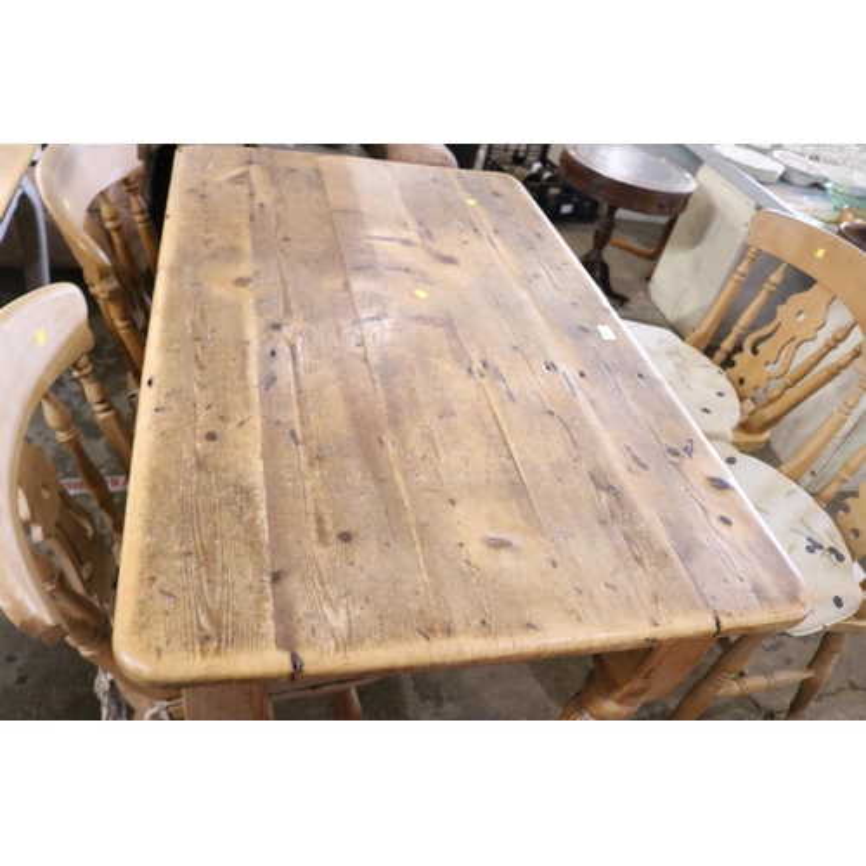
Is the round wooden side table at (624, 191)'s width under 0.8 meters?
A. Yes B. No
A. Yes
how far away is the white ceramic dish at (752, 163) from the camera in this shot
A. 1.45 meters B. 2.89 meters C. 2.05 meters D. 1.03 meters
B. 2.89 meters
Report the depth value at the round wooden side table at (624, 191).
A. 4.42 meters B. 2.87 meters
B. 2.87 meters
